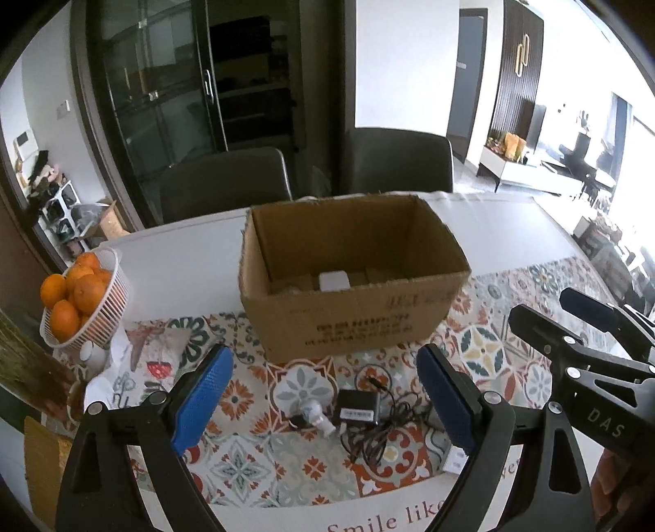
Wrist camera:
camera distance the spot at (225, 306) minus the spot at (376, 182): -355 mm
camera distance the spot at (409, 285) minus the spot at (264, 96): -2104 mm
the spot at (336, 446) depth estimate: 256 mm
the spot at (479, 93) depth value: 1801 mm
